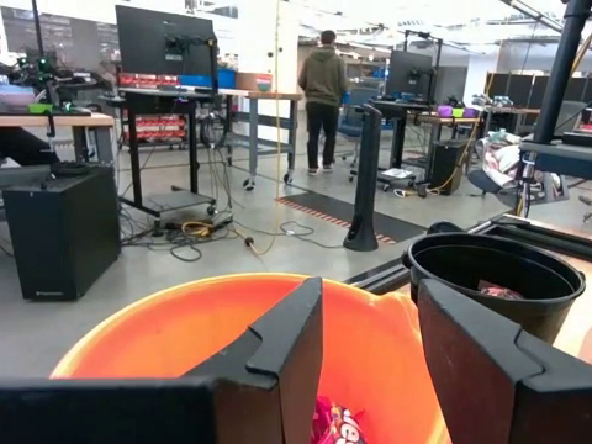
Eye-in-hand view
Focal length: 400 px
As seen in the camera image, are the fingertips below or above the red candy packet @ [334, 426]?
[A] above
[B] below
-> [A]
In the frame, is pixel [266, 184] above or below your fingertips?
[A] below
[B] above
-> [B]
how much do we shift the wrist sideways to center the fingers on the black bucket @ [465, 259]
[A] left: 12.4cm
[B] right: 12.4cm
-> [B]
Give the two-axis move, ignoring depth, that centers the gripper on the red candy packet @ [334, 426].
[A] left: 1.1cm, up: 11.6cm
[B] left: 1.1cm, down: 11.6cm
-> [B]
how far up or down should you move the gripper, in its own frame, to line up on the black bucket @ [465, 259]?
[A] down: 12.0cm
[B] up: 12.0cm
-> [A]
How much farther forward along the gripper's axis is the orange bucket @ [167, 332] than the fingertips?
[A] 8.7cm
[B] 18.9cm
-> [A]
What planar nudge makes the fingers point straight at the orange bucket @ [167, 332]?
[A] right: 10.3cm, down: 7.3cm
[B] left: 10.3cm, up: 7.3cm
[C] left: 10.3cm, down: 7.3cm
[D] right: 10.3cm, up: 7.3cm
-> [C]
